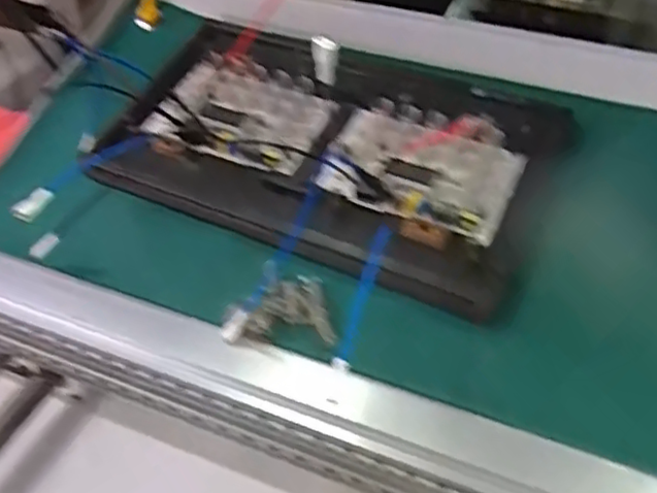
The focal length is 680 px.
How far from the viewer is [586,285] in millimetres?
496

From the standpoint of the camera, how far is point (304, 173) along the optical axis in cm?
51.9

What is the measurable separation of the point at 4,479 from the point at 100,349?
0.477 ft

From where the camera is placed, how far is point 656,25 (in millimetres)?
857

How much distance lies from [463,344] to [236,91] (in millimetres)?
295

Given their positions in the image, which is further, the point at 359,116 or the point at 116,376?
the point at 359,116

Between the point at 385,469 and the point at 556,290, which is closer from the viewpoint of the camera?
the point at 385,469

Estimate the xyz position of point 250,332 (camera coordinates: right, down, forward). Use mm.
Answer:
(-51, 56, 438)

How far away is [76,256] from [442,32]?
0.374 metres

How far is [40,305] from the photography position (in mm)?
462

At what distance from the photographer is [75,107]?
52.5 centimetres

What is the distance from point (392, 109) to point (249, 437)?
0.268 meters

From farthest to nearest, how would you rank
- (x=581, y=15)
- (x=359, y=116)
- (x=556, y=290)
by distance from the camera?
(x=581, y=15)
(x=359, y=116)
(x=556, y=290)

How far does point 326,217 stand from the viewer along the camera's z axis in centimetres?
48.6

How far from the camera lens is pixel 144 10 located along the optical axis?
0.632m

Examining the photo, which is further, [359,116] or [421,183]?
[359,116]

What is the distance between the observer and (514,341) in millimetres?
473

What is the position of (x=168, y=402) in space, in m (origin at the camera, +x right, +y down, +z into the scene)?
(-0.106, 0.103, 0.446)

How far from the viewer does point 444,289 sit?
1.433ft

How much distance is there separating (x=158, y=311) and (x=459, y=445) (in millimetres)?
218

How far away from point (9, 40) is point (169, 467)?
2.421ft

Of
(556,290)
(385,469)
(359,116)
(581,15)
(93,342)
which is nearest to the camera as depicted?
(385,469)

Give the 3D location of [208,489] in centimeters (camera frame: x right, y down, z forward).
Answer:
(-8.5, 17.3, 48.1)
